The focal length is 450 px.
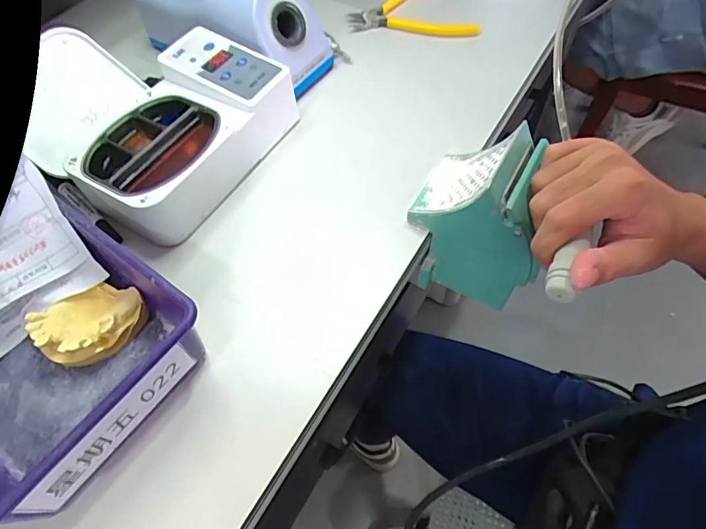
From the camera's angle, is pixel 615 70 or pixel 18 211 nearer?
pixel 18 211

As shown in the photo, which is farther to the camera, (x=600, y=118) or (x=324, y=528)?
(x=600, y=118)

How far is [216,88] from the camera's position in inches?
15.38

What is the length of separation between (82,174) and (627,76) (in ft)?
4.469

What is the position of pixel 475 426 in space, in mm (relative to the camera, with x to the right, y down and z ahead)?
(154, 204, 561)

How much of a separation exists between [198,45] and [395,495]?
3.265 ft

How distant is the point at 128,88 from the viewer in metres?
0.433

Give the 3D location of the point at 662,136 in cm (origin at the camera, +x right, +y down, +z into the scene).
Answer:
(108.3, -45.0, 156.3)

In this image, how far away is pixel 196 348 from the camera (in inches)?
12.06

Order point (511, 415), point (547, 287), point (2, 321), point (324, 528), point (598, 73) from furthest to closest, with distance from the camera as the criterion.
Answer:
1. point (598, 73)
2. point (324, 528)
3. point (511, 415)
4. point (2, 321)
5. point (547, 287)

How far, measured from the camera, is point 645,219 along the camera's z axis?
265 mm

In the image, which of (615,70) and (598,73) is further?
(598,73)

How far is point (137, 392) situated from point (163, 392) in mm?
19

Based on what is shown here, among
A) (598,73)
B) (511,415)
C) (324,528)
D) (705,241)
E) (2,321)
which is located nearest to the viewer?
(705,241)

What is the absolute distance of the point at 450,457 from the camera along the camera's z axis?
1.910 feet

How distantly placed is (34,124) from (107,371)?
249 millimetres

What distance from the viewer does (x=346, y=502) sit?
1.042 meters

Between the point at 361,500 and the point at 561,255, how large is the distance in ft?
3.154

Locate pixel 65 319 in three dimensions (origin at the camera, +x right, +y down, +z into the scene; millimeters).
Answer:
(-202, 39, 314)

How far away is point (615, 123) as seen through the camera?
158.3 cm

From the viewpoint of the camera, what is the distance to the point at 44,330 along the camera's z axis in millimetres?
305

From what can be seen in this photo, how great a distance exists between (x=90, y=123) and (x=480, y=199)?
1.172ft

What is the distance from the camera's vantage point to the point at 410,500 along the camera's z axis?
1.027 m
